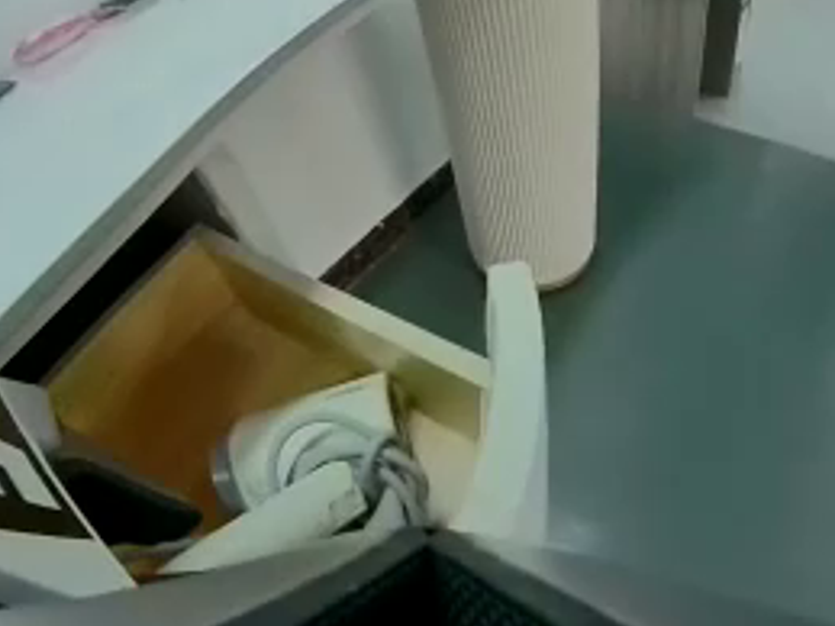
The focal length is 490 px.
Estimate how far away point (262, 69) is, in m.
0.22
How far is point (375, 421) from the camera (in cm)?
25.5
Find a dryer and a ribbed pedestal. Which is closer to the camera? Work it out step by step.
Dryer: pixel (301, 453), depth ≈ 24.7 cm
Ribbed pedestal: pixel (523, 95), depth ≈ 67.5 cm
Depths: 24.7 < 67.5
Answer: dryer
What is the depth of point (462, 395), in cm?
24.9
